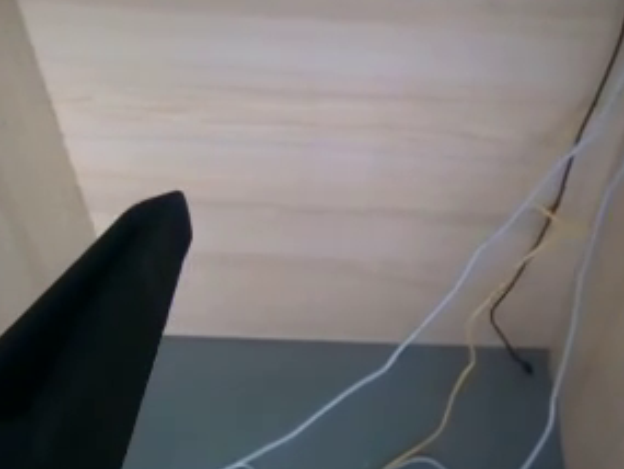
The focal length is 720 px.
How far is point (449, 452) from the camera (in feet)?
3.72

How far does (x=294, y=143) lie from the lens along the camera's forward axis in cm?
98.9

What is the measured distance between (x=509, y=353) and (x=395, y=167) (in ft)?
1.46

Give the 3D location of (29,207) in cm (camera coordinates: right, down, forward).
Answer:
(-33.7, -3.2, 94.5)

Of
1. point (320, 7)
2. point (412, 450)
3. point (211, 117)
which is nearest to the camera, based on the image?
point (320, 7)

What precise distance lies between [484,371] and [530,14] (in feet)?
2.08

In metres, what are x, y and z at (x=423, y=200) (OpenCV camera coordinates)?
(0.163, -0.046, 1.034)

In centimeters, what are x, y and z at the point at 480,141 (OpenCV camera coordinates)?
(22.7, -12.2, 95.0)

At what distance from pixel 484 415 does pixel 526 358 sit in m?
0.13

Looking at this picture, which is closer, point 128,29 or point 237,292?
point 128,29

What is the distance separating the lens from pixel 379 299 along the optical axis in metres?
1.20

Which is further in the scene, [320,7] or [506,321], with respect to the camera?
[506,321]

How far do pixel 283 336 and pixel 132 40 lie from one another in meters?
0.59

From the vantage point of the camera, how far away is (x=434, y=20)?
33.11 inches

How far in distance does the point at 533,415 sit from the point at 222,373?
0.53m

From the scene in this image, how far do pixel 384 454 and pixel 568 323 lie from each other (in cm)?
36.0

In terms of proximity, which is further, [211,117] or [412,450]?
[412,450]

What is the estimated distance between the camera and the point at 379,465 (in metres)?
1.13

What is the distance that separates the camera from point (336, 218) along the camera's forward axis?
107.7cm

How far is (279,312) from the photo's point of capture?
1247 mm

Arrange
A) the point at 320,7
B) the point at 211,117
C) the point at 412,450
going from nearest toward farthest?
the point at 320,7
the point at 211,117
the point at 412,450

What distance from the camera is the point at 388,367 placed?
123.5 cm

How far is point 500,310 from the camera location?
1171mm
